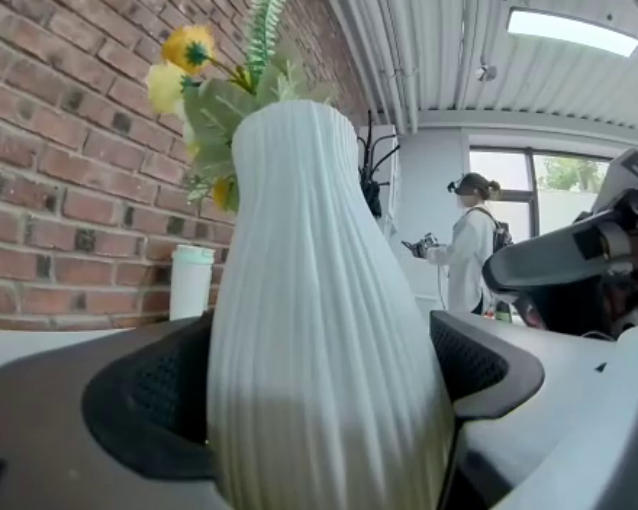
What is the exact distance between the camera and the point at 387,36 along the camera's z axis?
1134 millimetres

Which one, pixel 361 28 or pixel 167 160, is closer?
pixel 167 160

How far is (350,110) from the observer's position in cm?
144.0

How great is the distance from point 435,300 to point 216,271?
1.25 meters

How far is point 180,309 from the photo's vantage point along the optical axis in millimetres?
435

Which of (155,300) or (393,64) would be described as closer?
(155,300)

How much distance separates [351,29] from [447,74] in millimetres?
1319

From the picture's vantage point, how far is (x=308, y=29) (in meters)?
0.76

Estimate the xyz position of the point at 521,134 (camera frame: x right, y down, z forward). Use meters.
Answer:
(2.676, -1.462, 1.948)

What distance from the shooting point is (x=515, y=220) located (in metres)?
2.30

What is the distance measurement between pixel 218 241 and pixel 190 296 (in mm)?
216

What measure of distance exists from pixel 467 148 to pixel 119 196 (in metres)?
3.25

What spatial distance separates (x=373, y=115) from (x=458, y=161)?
1.26 meters

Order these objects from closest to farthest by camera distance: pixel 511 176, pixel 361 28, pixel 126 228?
pixel 126 228 → pixel 361 28 → pixel 511 176

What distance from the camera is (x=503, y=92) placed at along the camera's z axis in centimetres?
165.0

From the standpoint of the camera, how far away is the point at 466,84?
1.71 m

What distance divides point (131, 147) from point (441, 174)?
2.96 m

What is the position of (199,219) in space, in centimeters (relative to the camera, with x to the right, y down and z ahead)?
(-32.1, -8.7, 54.1)

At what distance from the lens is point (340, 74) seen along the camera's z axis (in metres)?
1.19

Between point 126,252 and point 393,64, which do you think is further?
point 393,64

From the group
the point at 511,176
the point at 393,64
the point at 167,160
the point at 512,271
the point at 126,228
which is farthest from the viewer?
the point at 511,176

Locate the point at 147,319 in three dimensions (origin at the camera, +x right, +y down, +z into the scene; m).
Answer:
(-0.399, 0.166, 0.443)

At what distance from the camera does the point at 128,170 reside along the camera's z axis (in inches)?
13.63
